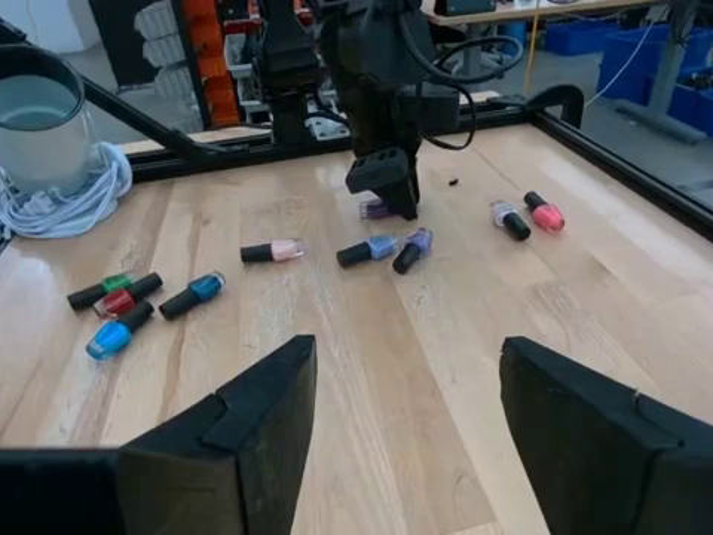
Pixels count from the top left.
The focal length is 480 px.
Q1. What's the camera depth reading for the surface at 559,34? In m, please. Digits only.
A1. 3.66

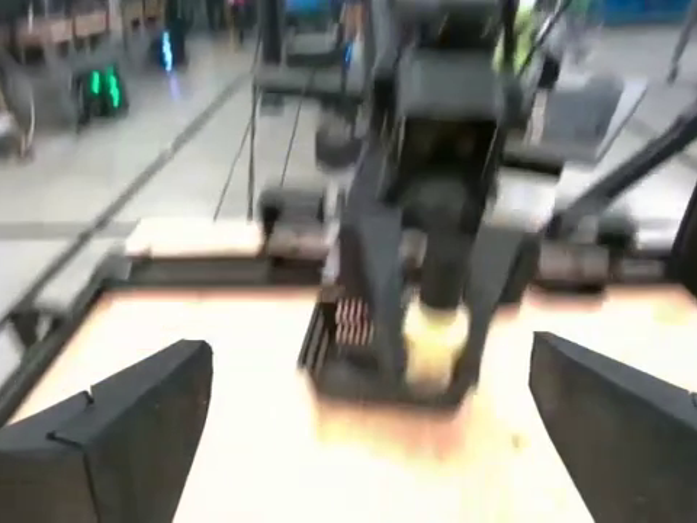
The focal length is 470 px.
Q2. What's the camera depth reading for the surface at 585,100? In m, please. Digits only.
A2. 0.84

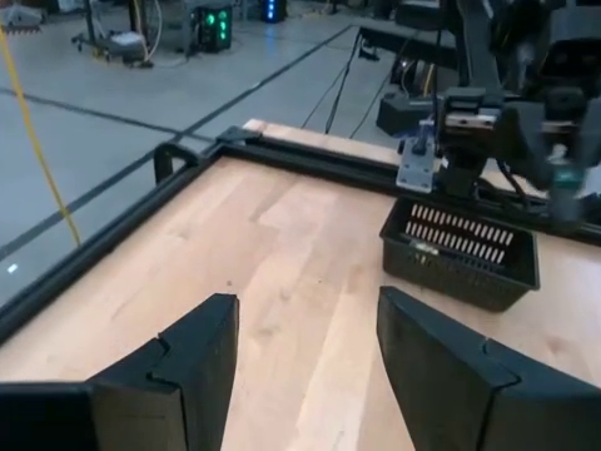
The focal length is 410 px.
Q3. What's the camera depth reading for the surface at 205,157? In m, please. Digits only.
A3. 0.61

